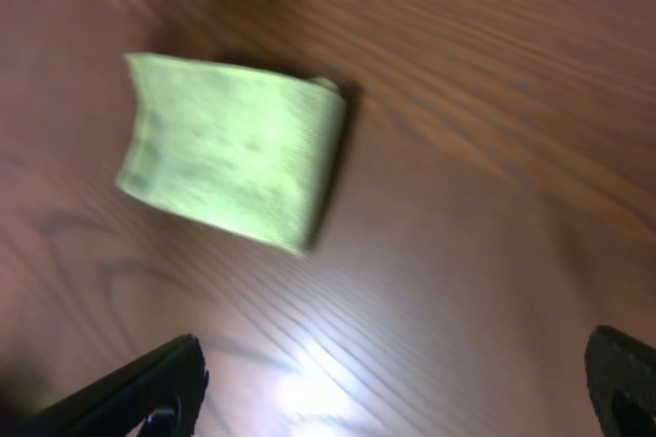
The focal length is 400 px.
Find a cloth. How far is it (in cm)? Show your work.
Position in the image: (238, 125)
Edge pixels: (215, 226), (238, 67)
Span in the image = sqrt((238 - 215)**2 + (226 - 67)**2) = 161 px
True span ~ 11.0 cm
Distance from the camera = focal length * true span / span in the image = 400 * 11.0 / 161 = 27.3 cm
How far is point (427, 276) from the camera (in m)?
0.26
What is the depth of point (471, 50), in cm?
27.5
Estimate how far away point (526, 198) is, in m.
0.25
